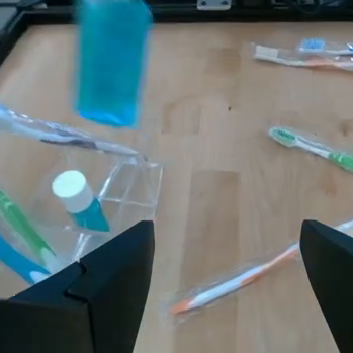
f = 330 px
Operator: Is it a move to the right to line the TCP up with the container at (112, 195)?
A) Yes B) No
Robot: B
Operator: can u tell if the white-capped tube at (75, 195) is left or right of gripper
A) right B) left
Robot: B
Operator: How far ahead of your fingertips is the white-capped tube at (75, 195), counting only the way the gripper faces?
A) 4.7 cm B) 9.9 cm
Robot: B
